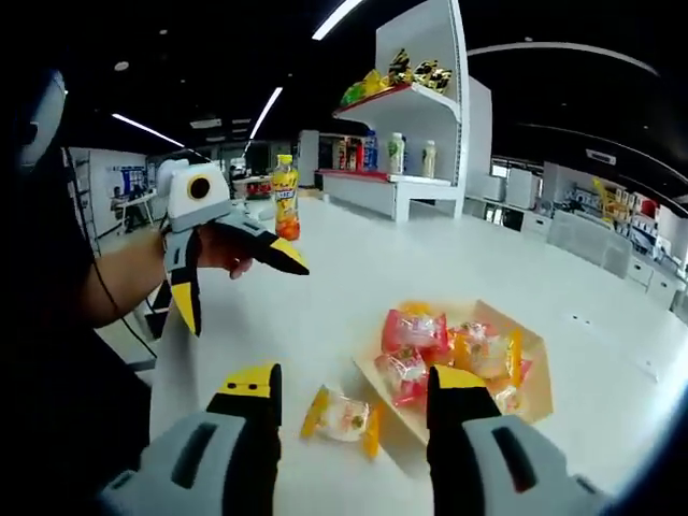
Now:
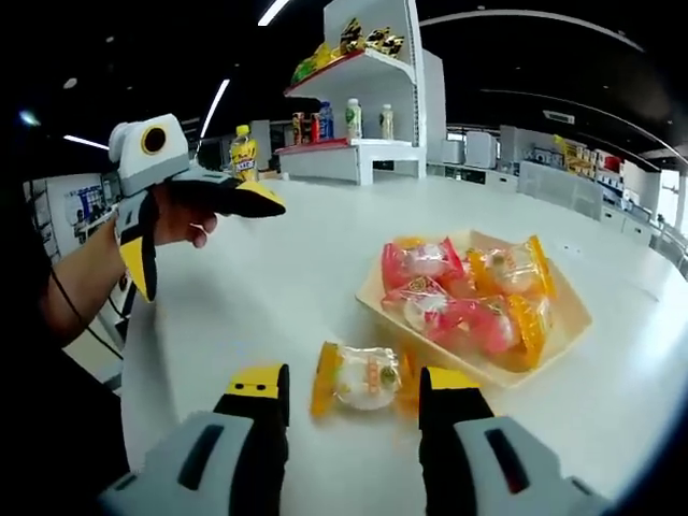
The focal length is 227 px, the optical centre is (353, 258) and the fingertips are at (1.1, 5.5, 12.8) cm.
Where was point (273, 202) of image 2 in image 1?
[300, 265]
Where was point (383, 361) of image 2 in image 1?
[358, 409]
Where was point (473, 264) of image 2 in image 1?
[456, 346]
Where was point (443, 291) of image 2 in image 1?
[423, 364]
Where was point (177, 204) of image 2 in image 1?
[218, 240]
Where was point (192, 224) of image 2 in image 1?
[230, 257]
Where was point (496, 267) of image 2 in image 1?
[472, 354]
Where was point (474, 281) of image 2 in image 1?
[454, 358]
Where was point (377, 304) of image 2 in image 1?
[369, 363]
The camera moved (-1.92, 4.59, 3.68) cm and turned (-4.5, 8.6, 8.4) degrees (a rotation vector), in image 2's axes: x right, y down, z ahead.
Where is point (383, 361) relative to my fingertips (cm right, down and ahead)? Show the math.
Same point in image 1: (358, 409)
Lens distortion: too large to triangulate
Depth ≈ 11.2 cm
Right of the camera ≈ 1.6 cm
Down from the camera ≈ 5.5 cm
From the fingertips = (right, down, depth) − fingertips = (1.6, 5.5, 11.2) − (1.1, 5.5, 12.8) = (0.5, 0.0, -1.6) cm
Between the fingers? yes
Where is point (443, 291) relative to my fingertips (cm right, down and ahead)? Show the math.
Same point in image 1: (423, 364)
Lens distortion: too large to triangulate
Depth ≈ 15.2 cm
Right of the camera ≈ 6.4 cm
Down from the camera ≈ 2.4 cm
From the fingertips = (right, down, depth) − fingertips = (6.4, 2.4, 15.2) − (1.1, 5.5, 12.8) = (5.3, -3.1, 2.4) cm
Between the fingers? no
